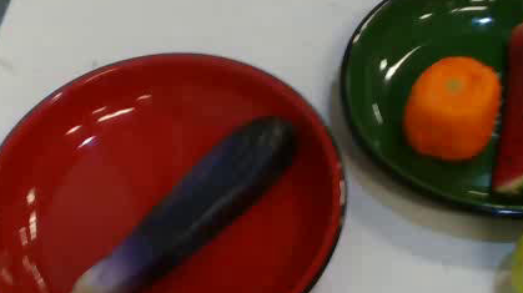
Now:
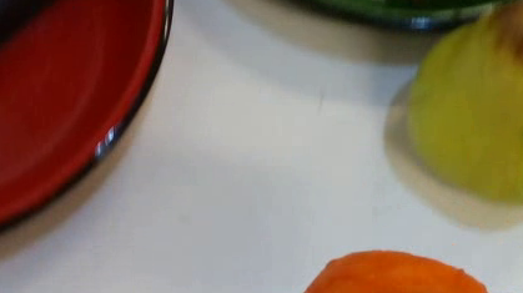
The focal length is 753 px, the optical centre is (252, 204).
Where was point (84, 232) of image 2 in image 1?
out of view
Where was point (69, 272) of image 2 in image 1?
out of view
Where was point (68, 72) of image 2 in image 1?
[270, 245]
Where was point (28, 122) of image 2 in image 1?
[244, 278]
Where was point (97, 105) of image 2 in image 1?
[292, 266]
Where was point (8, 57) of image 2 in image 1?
[230, 235]
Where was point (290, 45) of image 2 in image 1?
[422, 228]
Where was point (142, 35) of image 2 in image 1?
[326, 220]
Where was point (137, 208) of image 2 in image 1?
out of view
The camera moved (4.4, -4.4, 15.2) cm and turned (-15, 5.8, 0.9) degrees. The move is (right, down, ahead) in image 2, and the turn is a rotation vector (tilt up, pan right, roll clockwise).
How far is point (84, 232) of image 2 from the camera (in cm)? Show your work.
Same point in image 1: out of view, so can't triangulate
Depth ≈ 32.7 cm
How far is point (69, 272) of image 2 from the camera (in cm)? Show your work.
Same point in image 1: out of view, so can't triangulate
Depth ≈ 32.1 cm
